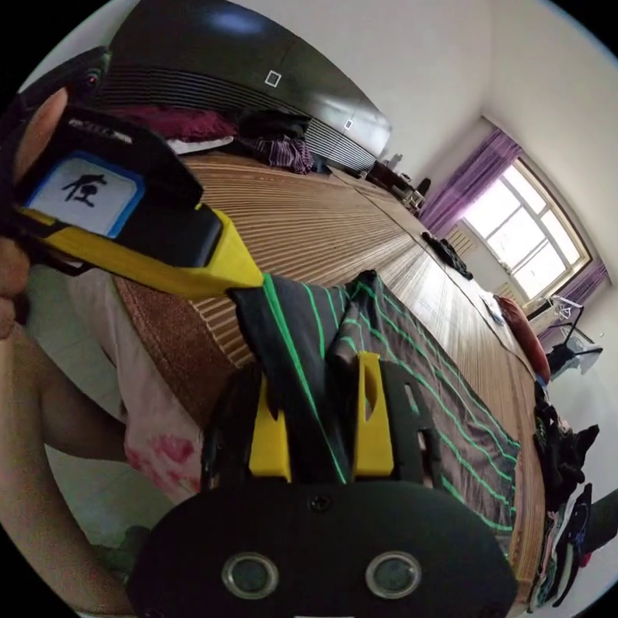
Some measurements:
* **closer to viewer pixel (447, 270) vs pixel (510, 251):** pixel (447, 270)
* **pixel (510, 251) ↔ pixel (249, 236) distance:** 497.0 centimeters
* **measured depth of pixel (414, 143):** 220.2 centimeters
* **sensor-to-pixel (446, 508) distance:** 3.3 centimeters
* **pixel (356, 256) depth value:** 50.5 centimeters
* **distance camera to pixel (249, 236):** 34.4 centimeters
